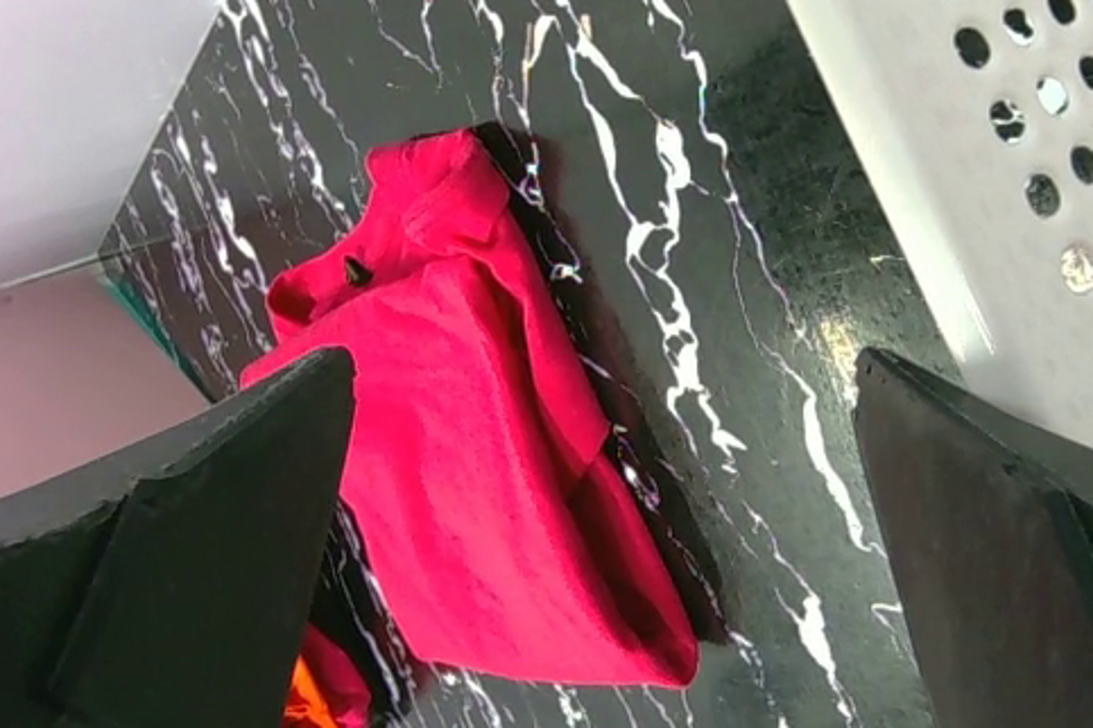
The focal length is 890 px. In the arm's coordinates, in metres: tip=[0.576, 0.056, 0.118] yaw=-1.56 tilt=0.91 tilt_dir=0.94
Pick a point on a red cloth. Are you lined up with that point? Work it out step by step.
Red cloth: pixel (512, 548)
Spot straight below the gripper: (907, 219)
Gap right in the picture ≈ -0.124 m
Gap up in the picture ≈ -0.155 m
Picture right, in the arm's axes = (cos(yaw), sin(yaw)) = (cos(-1.56), sin(-1.56)) = (0.011, -1.000)
Picture up, in the arm's axes = (-sin(yaw), cos(yaw)) = (1.000, 0.011)
Move = gap right * picture right + gap up * picture up = -0.124 * (0.011, -1.000) + (-0.155) * (1.000, 0.011) = (-0.156, 0.122) m
New position = tip + move = (0.576, 0.056) + (-0.156, 0.122) = (0.420, 0.178) m
Distance to move = sqrt((-0.156)^2 + 0.122^2) = 0.198 m
Lined up (within 0.02 m)? 0.198 >= 0.02, so no
